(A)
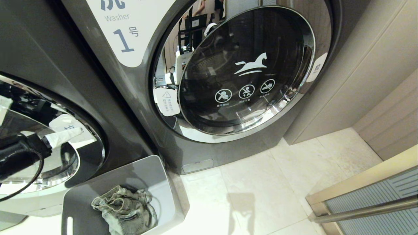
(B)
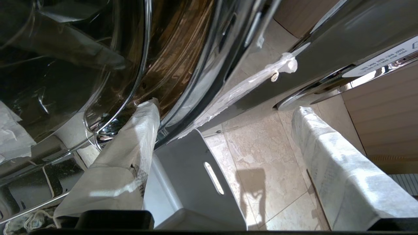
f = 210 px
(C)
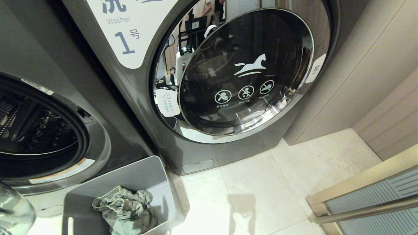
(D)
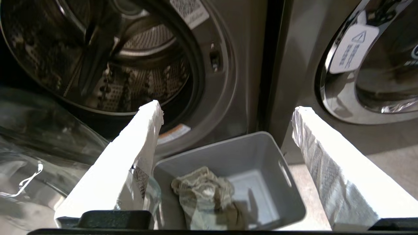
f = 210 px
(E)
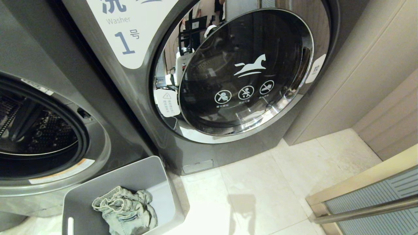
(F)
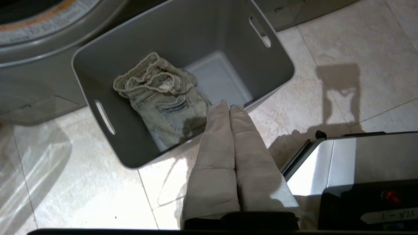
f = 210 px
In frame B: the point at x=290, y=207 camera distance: 33.9in.
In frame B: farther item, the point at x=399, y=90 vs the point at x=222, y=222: The point at x=399, y=90.
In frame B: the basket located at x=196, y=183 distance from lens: 20.0in.
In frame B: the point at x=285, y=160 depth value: 36.1in.
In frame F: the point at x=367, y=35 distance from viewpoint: 27.7in.
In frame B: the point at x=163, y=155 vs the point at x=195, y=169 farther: The point at x=163, y=155.
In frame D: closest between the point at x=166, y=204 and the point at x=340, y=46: The point at x=340, y=46.
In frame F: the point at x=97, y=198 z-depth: 24.3in.
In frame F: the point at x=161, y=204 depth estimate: 24.3in.
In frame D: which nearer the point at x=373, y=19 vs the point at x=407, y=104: The point at x=373, y=19.
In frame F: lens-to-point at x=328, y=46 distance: 27.4in.
